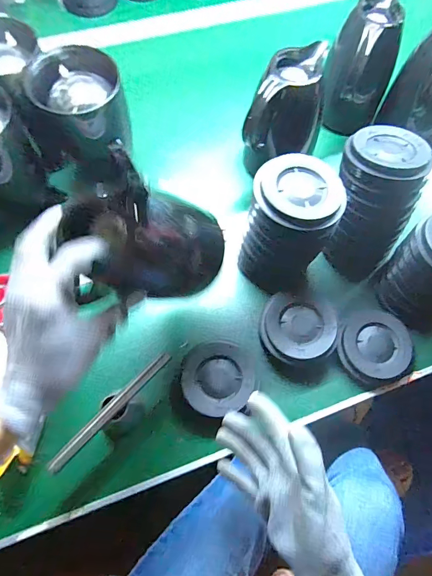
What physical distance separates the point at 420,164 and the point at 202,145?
1.533 feet

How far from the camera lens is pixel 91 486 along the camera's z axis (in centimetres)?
52.5

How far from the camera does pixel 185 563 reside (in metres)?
0.420

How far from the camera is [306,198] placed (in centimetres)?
48.2

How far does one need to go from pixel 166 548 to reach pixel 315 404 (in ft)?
0.930

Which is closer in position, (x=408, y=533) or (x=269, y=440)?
(x=269, y=440)

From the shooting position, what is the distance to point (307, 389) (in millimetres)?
561

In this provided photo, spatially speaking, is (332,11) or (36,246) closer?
(36,246)

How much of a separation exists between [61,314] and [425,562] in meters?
1.537

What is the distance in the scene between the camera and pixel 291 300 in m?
0.574

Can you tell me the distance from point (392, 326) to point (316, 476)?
0.347m

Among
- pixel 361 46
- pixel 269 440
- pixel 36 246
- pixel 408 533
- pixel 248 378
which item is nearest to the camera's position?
pixel 36 246

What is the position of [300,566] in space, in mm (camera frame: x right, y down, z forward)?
(75, 245, 308)

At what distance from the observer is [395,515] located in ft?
1.352

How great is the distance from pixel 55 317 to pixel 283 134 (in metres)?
0.488

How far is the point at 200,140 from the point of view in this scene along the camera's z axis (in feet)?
2.724

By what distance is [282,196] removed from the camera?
484mm

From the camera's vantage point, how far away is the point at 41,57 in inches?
23.13

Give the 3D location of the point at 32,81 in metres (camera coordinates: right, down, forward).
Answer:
(-0.260, -0.293, 0.564)

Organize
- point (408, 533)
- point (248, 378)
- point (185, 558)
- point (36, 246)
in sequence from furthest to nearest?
1. point (408, 533)
2. point (248, 378)
3. point (185, 558)
4. point (36, 246)

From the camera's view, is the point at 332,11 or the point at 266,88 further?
the point at 332,11

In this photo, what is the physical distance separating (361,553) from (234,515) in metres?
0.149

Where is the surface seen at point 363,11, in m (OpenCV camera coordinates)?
(0.245, -0.454, 0.618)
